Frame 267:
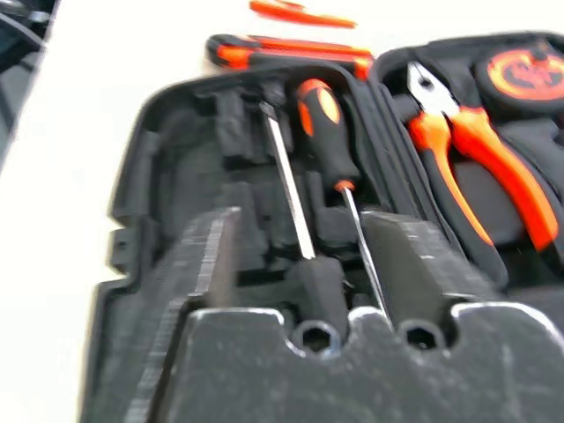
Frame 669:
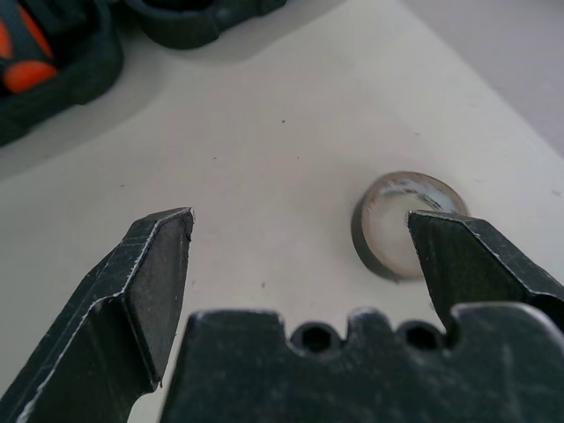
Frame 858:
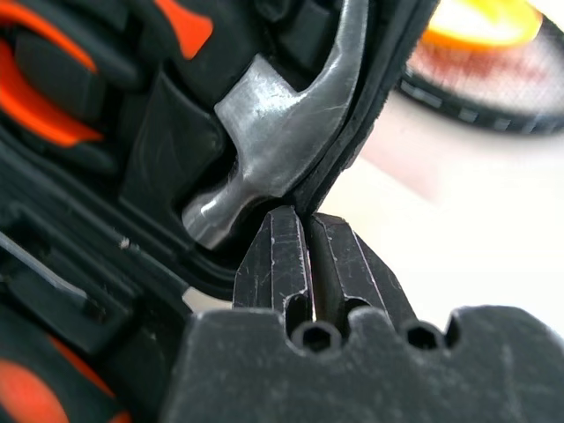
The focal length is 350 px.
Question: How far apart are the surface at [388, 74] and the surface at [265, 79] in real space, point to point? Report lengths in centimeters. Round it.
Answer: 3 cm

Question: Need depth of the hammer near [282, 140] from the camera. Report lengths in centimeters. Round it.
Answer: 9 cm

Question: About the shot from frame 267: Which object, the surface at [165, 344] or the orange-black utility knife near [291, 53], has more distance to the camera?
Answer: the orange-black utility knife near [291, 53]

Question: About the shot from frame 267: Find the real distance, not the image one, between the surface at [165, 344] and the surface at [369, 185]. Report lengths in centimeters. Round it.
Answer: 14 cm

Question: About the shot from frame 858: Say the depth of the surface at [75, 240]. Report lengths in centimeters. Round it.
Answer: 14 cm

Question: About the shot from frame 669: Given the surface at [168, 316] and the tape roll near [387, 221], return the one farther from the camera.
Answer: the tape roll near [387, 221]

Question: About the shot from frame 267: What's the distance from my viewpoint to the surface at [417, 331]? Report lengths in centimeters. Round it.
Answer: 6 cm

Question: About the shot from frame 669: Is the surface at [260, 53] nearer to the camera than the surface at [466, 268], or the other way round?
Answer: the surface at [466, 268]

